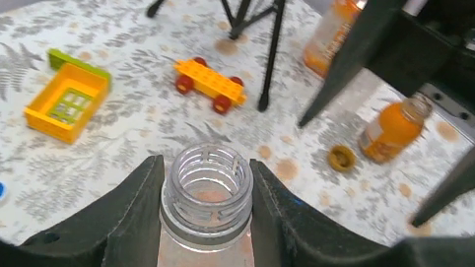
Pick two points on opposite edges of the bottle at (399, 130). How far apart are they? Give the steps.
True span ≈ 5.8 cm
Endpoints: (381, 112), (411, 142)
Apparent span = √((411 - 381)² + (142 - 112)²) = 42 px
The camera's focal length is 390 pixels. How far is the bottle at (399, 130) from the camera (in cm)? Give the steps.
Depth = focal length × true span / apparent span = 390 × 5.8 / 42 = 53.9 cm
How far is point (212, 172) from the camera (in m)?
0.136
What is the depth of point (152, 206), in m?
0.110
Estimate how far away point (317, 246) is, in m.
0.068
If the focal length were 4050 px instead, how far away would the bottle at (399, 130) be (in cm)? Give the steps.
Depth = focal length × true span / apparent span = 4050 × 5.8 / 42 = 559.3 cm
